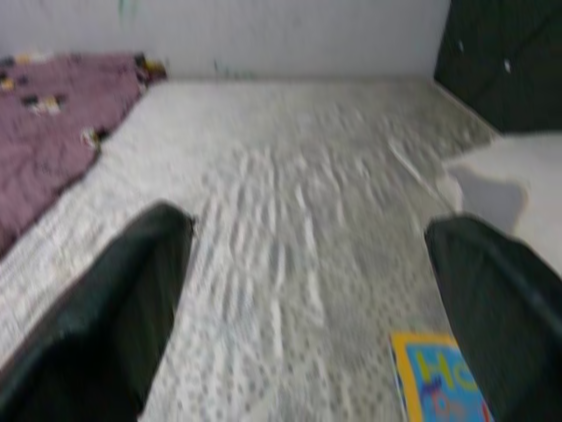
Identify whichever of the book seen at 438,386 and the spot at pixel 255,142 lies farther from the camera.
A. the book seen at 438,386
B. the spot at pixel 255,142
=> B
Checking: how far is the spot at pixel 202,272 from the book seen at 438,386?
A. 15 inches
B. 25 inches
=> A
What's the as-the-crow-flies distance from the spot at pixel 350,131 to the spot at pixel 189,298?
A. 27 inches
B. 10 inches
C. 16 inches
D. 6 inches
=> A
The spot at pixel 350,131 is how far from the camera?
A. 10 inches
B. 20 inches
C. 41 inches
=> C
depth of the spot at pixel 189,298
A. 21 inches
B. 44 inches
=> A
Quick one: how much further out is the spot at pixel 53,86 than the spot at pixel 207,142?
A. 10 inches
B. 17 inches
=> A
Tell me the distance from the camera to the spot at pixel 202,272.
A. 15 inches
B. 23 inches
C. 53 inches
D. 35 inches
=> B
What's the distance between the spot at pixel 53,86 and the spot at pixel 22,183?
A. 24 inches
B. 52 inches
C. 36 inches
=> A
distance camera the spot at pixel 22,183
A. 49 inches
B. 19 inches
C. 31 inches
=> C
